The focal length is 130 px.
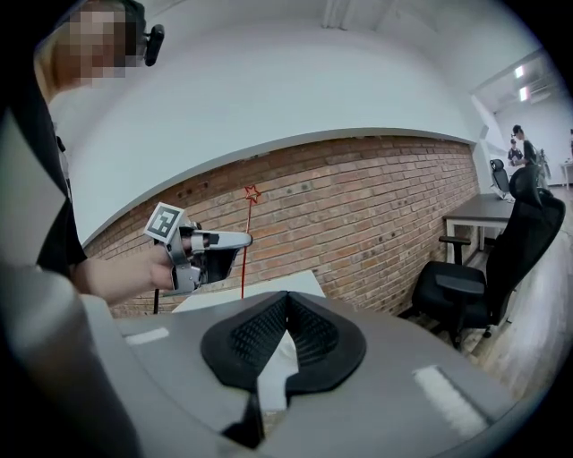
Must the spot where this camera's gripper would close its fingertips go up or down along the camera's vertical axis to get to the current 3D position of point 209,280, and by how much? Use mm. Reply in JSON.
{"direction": "down", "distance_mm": 53}

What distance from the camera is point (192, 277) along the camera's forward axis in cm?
18.9

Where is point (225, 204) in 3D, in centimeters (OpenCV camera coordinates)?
(-34.6, -12.1, 69.4)

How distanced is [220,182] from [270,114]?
1.450 ft

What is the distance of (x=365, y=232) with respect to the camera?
735 millimetres

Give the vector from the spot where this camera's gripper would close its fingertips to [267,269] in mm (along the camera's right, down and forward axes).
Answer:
(-111, 187, 617)

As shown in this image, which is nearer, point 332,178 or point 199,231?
point 199,231

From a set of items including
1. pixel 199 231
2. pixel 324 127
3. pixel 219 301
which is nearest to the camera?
pixel 199 231

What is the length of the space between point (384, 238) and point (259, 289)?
2.631 feet

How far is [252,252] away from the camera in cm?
71.4

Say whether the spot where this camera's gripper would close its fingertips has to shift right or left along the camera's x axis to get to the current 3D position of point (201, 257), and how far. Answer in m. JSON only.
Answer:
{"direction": "left", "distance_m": 0.153}

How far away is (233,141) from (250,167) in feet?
0.550

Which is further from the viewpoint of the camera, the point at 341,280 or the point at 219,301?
the point at 341,280

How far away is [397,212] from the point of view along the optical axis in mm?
738

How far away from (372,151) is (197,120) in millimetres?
1041

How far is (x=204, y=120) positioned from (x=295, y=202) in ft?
2.189

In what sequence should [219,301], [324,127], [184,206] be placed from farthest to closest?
[184,206]
[219,301]
[324,127]

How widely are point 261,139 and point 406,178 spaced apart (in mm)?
960

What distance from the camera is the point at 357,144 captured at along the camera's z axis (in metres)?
0.701

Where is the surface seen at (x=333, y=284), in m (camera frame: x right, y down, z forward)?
(0.268, 0.350, 0.747)

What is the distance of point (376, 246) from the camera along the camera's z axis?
745mm

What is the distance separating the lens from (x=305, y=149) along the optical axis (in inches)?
27.24

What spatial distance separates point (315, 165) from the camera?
700 mm

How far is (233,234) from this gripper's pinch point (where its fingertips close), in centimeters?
15.1

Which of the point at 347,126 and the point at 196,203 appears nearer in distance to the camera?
the point at 347,126

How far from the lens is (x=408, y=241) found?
0.755m

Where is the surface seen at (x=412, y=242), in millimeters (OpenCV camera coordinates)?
(879, 117, 758)
